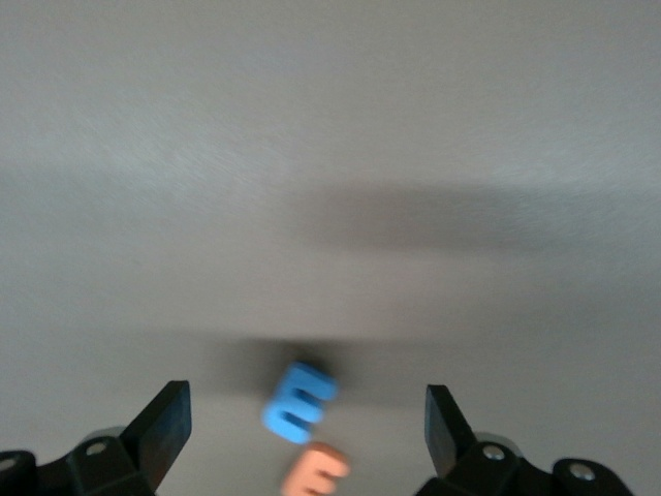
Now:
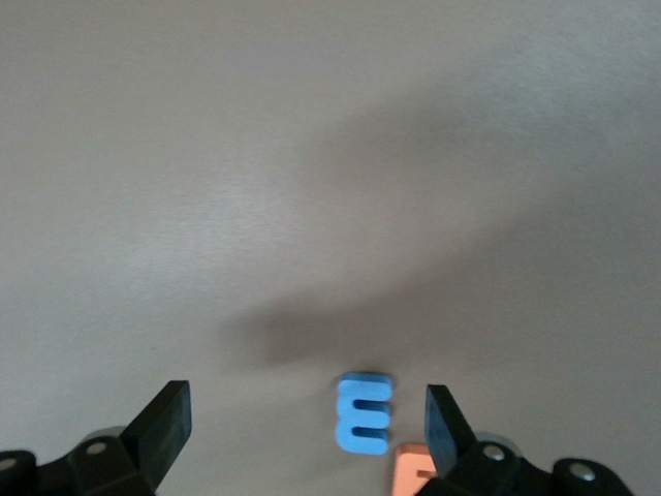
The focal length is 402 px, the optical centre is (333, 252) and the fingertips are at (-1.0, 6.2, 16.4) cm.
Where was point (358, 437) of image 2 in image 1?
[284, 421]
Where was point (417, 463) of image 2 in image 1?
[322, 463]
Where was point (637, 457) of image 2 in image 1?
out of view
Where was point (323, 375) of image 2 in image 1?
[278, 356]
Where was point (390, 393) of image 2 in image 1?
[331, 395]
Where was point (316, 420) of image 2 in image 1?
[253, 390]
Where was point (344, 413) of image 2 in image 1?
[281, 396]
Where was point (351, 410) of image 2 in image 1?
[289, 396]
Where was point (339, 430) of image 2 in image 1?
[270, 408]
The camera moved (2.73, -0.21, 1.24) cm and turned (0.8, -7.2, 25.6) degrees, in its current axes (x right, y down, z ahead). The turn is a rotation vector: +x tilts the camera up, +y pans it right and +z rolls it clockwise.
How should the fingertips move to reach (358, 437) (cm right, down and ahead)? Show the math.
Match in image 1: (284, 421)
Lens distortion: small
Without the rotation = (284, 421) rotated by (-0.8, 7.2, -25.6) degrees = (413, 422)
Parallax in x = 413 − 358 = 55 px
Pixels from centre = 413 − 333 = 80 px
Depth = (focal length × move right − pixels from centre × move ahead) ÷ parallax = (402 × 2.73 − 80 × 1.24) ÷ 55 = (1097.46 − 99.2) ÷ 55 = 998.26 ÷ 55 = 18.2 cm
Right of the camera = (x − centre x) × depth ÷ focal length = (358 − 333) × 18.2 ÷ 402 = 1.1 cm
Down from the camera = (y − centre y) × depth ÷ focal length = (437 − 252) × 18.2 ÷ 402 = 8.4 cm
Offset = (right, down, depth) − fingertips = (1.1, 8.4, 18.2) − (-1.0, 6.2, 16.4) = (2.1, 2.2, 1.8) cm
Between the fingers? no
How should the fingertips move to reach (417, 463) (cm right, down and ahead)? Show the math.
Match in image 1: (322, 463)
Lens distortion: small
Without the rotation = (322, 463) rotated by (-0.8, 7.2, -25.6) degrees = (467, 446)
Parallax in x = 467 − 417 = 50 px
Pixels from centre = 467 − 333 = 134 px
Depth = (focal length × move right − pixels from centre × move ahead) ÷ parallax = (402 × 2.73 − 134 × 1.24) ÷ 50 = (1097.46 − 166.16) ÷ 50 = 931.3 ÷ 50 = 18.6 cm
Right of the camera = (x − centre x) × depth ÷ focal length = (417 − 333) × 18.6 ÷ 402 = 3.9 cm
Down from the camera = (y − centre y) × depth ÷ focal length = (463 − 252) × 18.6 ÷ 402 = 9.8 cm
Offset = (right, down, depth) − fingertips = (3.9, 9.8, 18.6) − (-1.0, 6.2, 16.4) = (4.9, 3.6, 2.2) cm
Between the fingers? no
